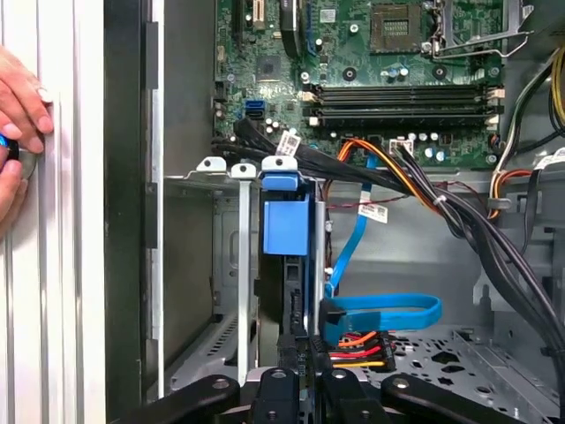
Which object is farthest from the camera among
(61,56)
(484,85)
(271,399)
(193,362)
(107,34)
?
(61,56)

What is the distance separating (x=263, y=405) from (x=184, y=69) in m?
0.218

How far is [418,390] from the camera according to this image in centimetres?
10.4

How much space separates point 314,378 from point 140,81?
0.147 meters

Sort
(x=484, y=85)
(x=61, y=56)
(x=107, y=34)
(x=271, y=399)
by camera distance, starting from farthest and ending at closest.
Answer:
(x=61, y=56) > (x=484, y=85) > (x=107, y=34) > (x=271, y=399)

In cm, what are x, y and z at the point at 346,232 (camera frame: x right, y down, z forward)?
(6.1, 1.6, 32.5)

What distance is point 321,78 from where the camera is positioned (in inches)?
11.99

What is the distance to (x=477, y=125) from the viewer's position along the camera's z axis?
0.292 meters

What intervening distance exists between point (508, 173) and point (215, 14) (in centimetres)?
28.2

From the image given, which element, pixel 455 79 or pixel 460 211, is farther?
pixel 455 79

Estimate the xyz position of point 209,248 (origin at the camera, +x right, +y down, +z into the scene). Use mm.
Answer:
(-64, 30, 320)

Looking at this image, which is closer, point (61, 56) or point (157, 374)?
point (157, 374)

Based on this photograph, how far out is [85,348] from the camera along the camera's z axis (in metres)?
0.361

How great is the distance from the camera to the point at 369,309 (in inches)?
8.14

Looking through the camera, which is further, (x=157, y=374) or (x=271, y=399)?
(x=157, y=374)

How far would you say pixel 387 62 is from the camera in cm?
29.9

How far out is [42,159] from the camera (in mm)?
359

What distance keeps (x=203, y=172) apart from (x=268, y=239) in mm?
48

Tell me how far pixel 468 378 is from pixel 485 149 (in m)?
0.181

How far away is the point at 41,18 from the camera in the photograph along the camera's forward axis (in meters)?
0.356

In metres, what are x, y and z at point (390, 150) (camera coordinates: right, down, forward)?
(0.088, -0.052, 0.279)

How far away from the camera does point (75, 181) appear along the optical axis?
1.170 feet

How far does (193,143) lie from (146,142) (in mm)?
95
